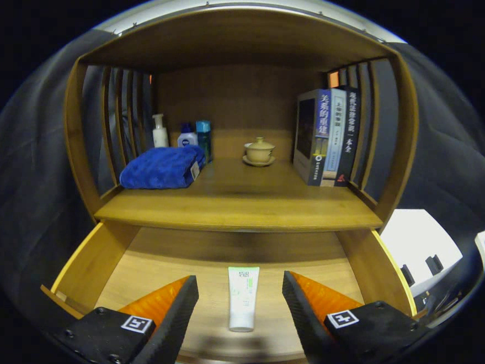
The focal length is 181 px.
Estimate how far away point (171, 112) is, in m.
0.477
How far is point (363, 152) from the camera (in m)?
0.301
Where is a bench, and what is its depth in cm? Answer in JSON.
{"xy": [234, 207], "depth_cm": 30.5}
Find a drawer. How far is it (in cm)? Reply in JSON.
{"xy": [93, 262], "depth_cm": 24.4}
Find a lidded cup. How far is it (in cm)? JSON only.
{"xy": [259, 150], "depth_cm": 45.5}
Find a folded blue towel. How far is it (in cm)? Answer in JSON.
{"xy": [162, 168], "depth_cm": 34.5}
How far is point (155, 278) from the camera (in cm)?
29.7
